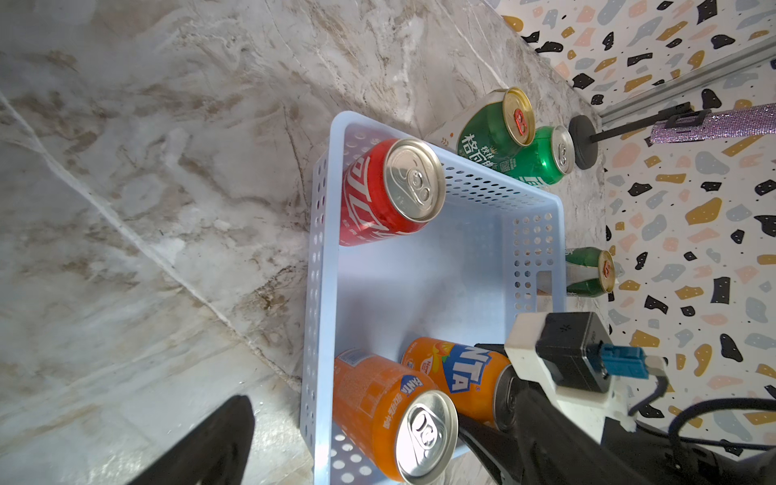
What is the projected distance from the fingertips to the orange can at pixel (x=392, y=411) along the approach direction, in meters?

Still 0.05 meters.

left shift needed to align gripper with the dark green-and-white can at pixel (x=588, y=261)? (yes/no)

no

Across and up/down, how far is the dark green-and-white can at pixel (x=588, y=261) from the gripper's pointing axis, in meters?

Go 0.27 meters to the right and 0.08 meters down.

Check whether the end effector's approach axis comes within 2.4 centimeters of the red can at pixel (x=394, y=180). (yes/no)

no

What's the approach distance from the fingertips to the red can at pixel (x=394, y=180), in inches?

4 inches more.

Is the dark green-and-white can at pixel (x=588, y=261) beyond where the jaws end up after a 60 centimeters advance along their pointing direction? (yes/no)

no

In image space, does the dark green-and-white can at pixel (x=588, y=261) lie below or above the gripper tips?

In the image, the dark green-and-white can at pixel (x=588, y=261) is above the gripper tips.

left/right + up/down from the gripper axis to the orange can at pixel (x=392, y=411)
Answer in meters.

To line the gripper up with the orange can at pixel (x=392, y=411) in its own frame, it should move 0.01 meters to the right and 0.07 meters down.

